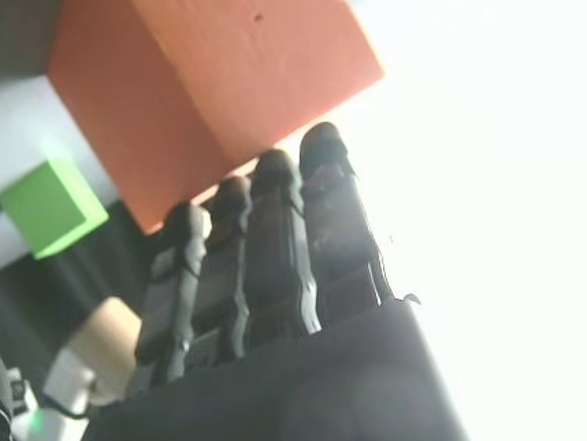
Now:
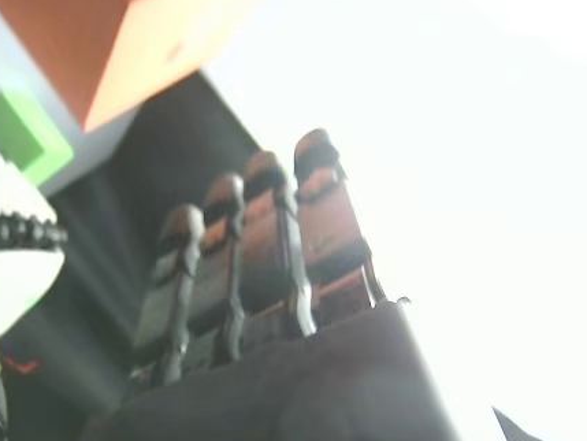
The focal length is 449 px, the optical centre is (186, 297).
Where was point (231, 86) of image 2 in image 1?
hidden
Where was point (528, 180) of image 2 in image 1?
[529, 255]
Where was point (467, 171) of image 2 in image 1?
[471, 242]
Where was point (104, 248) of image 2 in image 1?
[112, 284]
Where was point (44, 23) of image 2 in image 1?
[129, 151]
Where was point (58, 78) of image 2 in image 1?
[131, 192]
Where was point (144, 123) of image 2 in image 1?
hidden
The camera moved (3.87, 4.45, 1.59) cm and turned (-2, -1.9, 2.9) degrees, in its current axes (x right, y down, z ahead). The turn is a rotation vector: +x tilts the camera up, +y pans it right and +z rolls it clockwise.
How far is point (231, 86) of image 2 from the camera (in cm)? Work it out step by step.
In image 1: hidden, so can't triangulate
Estimated depth: about 63.3 cm
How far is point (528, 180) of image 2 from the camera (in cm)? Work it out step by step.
In image 1: (529, 255)
Lens distortion: small
Without the rotation = (529, 255) rotated by (2, 1.9, -2.9) degrees = (552, 220)
Disparity in y = 220 - 180 = 40 px
Pixels from centre = 220 - 297 = -77 px
Depth = (focal length * move down - pixels from centre * move ahead) / disparity = (449 * 4.45 - (-77) * 1.59) / 40 = (1998.05 - (-122.43)) / 40 = 2120.48 / 40 = 53.0 cm
